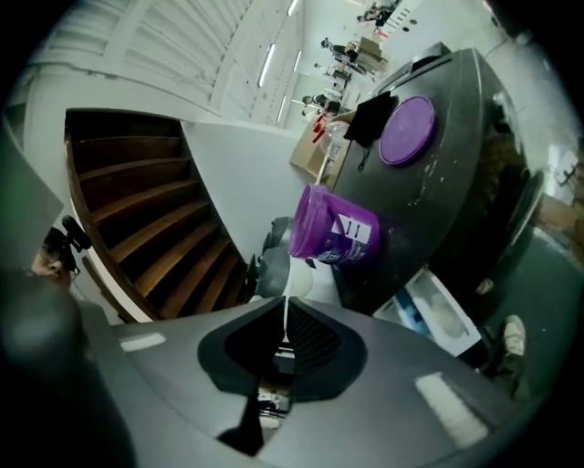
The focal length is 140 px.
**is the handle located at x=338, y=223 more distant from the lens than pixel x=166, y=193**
No

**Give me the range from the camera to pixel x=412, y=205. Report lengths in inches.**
7.3 inches

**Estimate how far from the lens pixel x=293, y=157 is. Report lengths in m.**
1.362 metres

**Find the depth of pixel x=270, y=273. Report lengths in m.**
0.541 metres

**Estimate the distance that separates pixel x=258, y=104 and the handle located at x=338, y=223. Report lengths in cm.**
446.5 centimetres

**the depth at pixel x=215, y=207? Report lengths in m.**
1.576 metres

